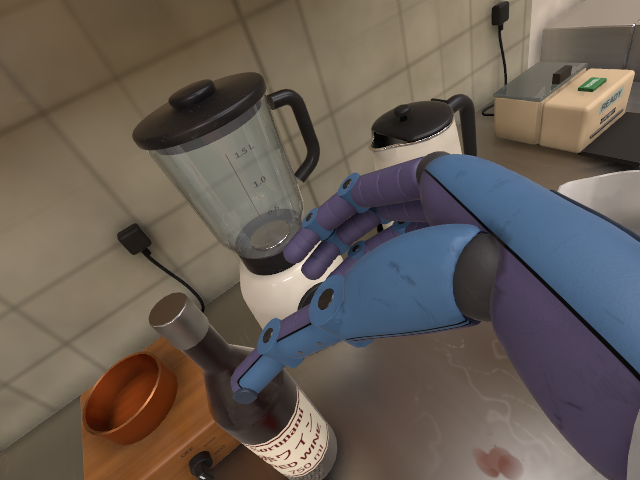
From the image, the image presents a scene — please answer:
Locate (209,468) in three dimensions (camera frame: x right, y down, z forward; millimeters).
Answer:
(-131, 271, 408)

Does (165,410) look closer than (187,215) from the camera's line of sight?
Yes

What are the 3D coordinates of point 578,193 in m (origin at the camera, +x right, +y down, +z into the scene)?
(0.258, -0.046, 0.343)

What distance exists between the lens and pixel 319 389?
1.571 ft

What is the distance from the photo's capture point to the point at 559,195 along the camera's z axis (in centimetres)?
9.3

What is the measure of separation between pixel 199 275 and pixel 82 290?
18.1 cm

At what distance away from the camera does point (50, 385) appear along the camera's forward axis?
22.69 inches

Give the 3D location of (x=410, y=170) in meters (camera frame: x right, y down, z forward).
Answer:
(0.036, -0.028, 0.137)

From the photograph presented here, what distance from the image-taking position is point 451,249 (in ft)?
0.278

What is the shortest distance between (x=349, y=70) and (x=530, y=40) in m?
0.594

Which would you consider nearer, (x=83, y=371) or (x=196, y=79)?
(x=196, y=79)

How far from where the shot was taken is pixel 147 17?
448 millimetres

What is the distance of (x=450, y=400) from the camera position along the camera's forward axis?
417 millimetres

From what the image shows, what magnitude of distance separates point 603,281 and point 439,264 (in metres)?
0.032

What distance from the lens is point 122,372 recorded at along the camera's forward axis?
0.469 metres

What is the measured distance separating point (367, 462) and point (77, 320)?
0.492 metres

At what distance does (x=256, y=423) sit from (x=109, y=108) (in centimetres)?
44.2

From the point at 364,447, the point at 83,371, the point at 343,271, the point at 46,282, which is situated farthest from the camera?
the point at 83,371

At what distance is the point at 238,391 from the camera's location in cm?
15.2

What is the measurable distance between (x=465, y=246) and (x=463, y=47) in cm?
86.6

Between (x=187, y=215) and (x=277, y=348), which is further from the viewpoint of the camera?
(x=187, y=215)

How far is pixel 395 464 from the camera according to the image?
1.268ft

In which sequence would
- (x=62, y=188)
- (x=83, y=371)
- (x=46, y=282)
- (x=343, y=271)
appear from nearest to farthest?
(x=343, y=271) < (x=62, y=188) < (x=46, y=282) < (x=83, y=371)
